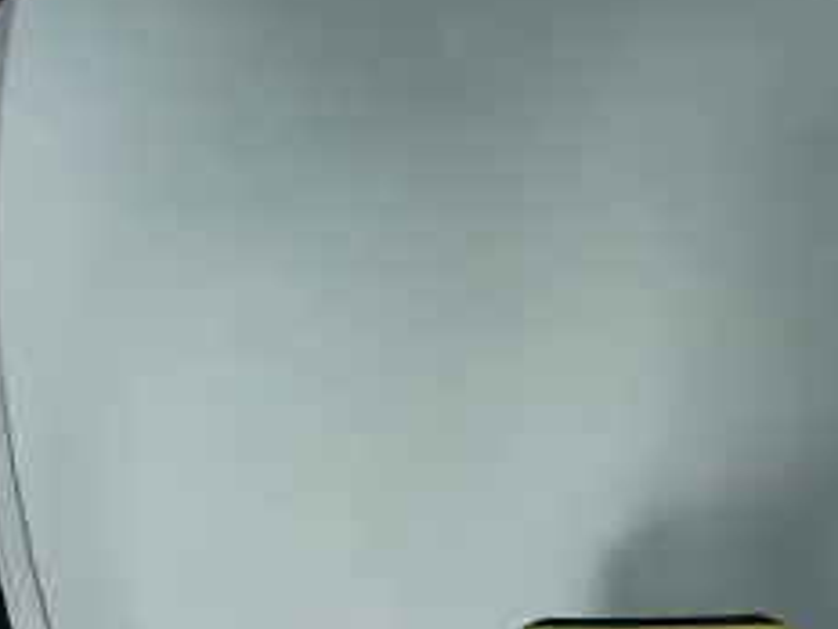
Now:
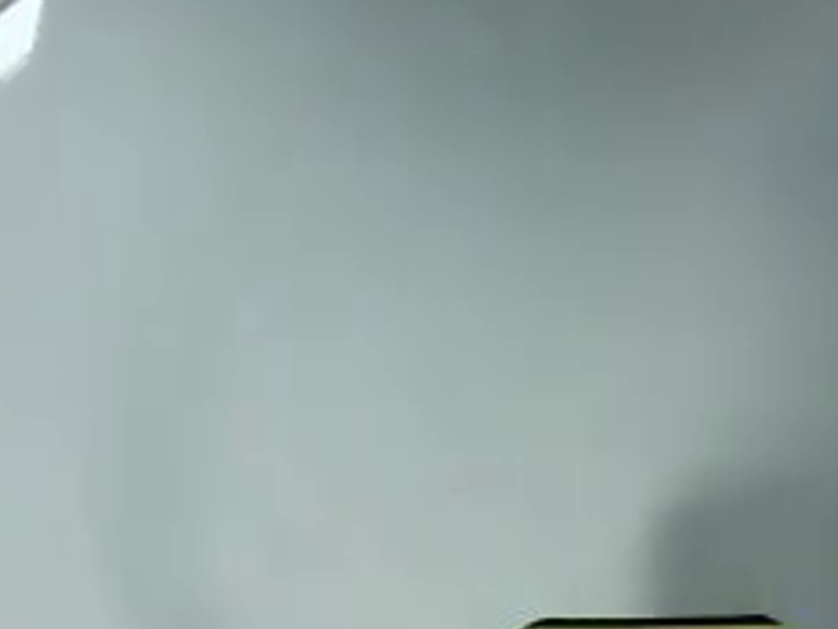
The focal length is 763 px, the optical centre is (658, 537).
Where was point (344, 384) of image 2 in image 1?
[579, 122]
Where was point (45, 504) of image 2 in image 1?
[180, 335]
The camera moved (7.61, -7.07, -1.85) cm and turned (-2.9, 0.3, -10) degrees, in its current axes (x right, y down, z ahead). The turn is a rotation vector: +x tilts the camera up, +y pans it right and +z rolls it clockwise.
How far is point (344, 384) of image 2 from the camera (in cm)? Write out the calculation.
In image 1: (579, 122)
Lens distortion: too large to triangulate
Depth ≈ 17.5 cm
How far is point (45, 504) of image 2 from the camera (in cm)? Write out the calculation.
In image 1: (180, 335)
Lens distortion: too large to triangulate
Depth ≈ 17.8 cm
